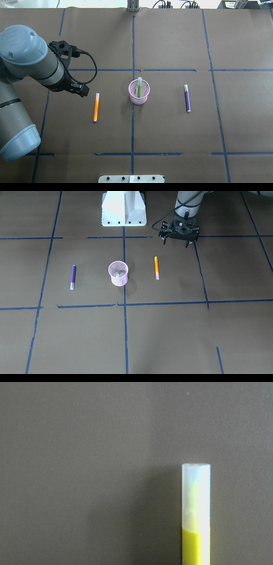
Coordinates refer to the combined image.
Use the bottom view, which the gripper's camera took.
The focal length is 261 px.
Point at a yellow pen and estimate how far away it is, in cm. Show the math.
Location: (195, 533)
Endpoints: (182, 527), (210, 526)
Size in the image = sqrt((210 - 182)^2 + (527 - 526)^2) = 28 px
Real size: about 1.4 cm
Depth = focal length * real size / size in the image = 261 * 1.4 / 28 = 13.0 cm
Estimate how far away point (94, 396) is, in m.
0.147
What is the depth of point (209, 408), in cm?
15.2
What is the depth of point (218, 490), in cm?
15.5
